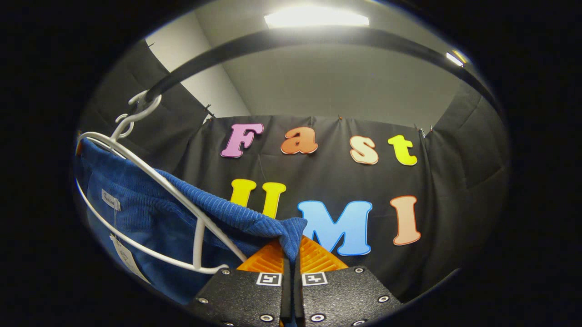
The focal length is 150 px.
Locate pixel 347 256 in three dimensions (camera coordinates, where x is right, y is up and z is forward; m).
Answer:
(0.232, -0.429, 0.473)

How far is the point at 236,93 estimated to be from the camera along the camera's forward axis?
2.005m

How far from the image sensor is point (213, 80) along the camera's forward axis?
4.756 ft

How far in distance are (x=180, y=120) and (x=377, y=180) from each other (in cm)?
142.2

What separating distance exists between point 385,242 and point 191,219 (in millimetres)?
693

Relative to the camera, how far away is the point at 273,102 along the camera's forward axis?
7.408ft

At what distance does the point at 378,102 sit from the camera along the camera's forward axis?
1.818 m

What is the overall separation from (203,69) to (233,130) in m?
1.328

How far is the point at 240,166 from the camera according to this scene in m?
0.844

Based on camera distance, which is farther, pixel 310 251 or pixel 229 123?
pixel 229 123

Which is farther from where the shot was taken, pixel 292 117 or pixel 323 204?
pixel 292 117

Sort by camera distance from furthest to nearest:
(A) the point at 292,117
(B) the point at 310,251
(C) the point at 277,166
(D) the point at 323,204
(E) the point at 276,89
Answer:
(E) the point at 276,89 → (A) the point at 292,117 → (C) the point at 277,166 → (D) the point at 323,204 → (B) the point at 310,251

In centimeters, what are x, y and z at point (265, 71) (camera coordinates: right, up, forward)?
(-38.0, 154.7, 163.8)

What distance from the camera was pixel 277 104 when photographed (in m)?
2.307

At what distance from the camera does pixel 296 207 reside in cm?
66.0

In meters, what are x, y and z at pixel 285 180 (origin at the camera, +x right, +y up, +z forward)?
(-0.032, -0.080, 0.756)

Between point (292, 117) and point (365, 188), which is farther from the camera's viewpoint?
point (292, 117)

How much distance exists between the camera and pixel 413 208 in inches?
19.96

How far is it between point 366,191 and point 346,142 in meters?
0.357

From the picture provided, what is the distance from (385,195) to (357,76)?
1.859m

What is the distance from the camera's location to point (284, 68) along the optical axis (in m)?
1.571

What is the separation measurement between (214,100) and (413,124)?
3.380m

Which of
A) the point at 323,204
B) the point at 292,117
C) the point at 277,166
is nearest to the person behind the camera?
the point at 323,204
